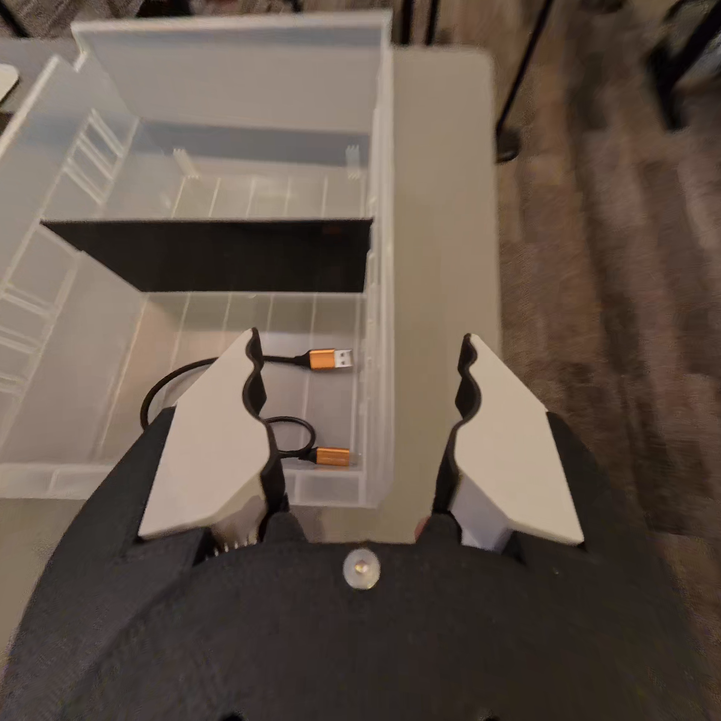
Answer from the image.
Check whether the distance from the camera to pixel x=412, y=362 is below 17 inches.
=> yep
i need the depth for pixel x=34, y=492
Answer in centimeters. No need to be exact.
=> 15 centimeters
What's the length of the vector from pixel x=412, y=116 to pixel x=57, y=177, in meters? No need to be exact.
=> 0.31 meters
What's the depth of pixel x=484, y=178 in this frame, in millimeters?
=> 282 millimeters
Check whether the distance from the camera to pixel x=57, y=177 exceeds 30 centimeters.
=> nope
